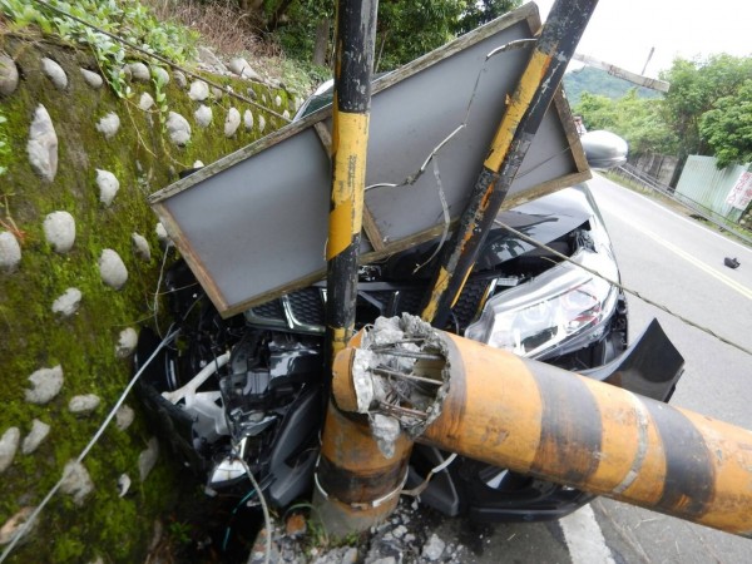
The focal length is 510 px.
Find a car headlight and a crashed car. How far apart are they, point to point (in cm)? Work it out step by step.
Car headlight: at (552, 308), depth ≈ 164.9 cm
Crashed car: at (498, 306), depth ≈ 165.7 cm
Gap across the image ≈ 17.2 cm
Depth gap = 165.7 - 164.9 = 0.8 cm
Straight-line distance = sqrt(gap across the image^2 + depth gap^2) = sqrt(17.2^2 + 0.8^2) = 17.2 cm
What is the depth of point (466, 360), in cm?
137.9
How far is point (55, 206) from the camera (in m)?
1.490
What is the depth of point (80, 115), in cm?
155.9
